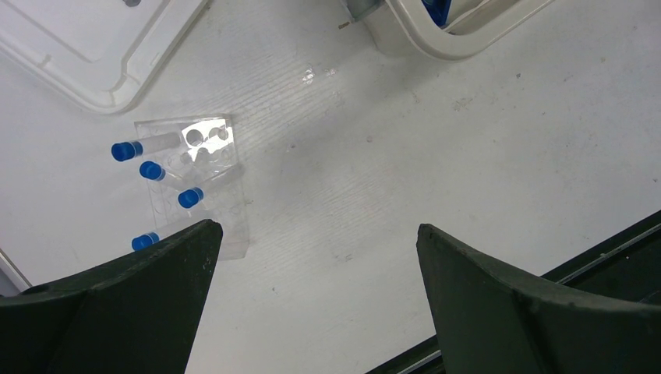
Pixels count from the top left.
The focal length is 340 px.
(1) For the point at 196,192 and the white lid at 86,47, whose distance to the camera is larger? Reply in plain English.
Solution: For the point at 196,192 versus the white lid at 86,47, the deeper object is the white lid at 86,47.
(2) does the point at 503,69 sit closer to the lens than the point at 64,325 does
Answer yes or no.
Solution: no
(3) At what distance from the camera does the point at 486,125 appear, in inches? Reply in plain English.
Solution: By my estimate, the point at 486,125 is 13.7 in from the camera.
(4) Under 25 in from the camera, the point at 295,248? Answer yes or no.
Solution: yes
